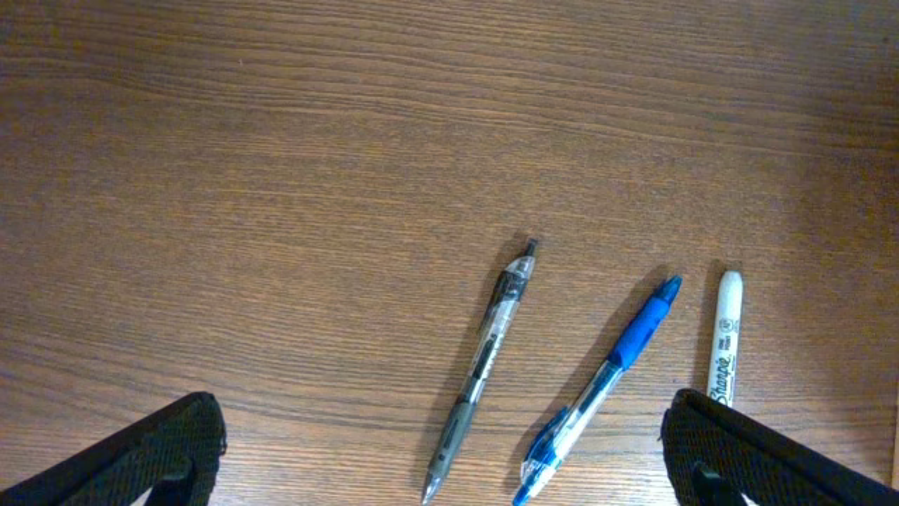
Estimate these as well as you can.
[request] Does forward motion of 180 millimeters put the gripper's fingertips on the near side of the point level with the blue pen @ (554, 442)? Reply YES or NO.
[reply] NO
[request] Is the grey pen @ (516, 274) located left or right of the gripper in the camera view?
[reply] right
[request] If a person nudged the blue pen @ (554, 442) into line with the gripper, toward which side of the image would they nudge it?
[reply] left
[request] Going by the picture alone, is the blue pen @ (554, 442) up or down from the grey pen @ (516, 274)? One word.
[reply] down
